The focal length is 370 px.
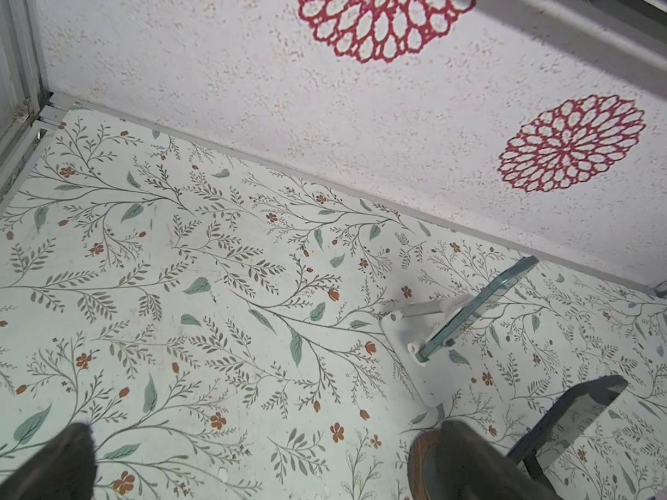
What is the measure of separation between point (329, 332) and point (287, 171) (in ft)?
0.776

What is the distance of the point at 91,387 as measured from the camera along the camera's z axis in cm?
30.7

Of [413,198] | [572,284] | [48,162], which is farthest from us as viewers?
[572,284]

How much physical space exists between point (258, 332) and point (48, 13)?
1.427ft

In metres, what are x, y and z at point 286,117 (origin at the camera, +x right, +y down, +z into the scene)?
(-0.071, -0.178, 0.515)

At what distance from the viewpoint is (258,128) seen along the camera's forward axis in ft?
1.724

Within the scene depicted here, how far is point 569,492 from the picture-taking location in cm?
50.1

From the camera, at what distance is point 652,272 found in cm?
85.3

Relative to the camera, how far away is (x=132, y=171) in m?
0.428

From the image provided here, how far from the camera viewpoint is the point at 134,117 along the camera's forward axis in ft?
1.611

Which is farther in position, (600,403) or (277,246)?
(277,246)

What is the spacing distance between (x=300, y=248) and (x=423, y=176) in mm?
254

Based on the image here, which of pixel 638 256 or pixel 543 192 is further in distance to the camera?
pixel 638 256

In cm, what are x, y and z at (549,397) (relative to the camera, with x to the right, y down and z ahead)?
(28.3, 18.6, 56.4)

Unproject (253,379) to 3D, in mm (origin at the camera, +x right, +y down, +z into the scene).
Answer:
(-88, 127, 381)

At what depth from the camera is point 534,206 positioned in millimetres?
691

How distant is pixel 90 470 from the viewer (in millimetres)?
77

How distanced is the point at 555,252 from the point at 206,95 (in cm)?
69.5

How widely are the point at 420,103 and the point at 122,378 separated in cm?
47.5

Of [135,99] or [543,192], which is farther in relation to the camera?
[543,192]

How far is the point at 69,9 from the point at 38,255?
0.907 feet

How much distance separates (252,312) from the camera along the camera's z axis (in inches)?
16.35

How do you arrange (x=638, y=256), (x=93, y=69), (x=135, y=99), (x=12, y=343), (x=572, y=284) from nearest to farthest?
(x=12, y=343)
(x=93, y=69)
(x=135, y=99)
(x=572, y=284)
(x=638, y=256)
